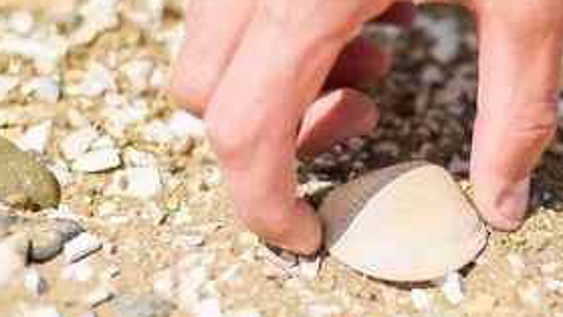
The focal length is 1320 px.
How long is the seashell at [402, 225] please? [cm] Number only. 4.7
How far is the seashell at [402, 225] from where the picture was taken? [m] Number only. 0.372
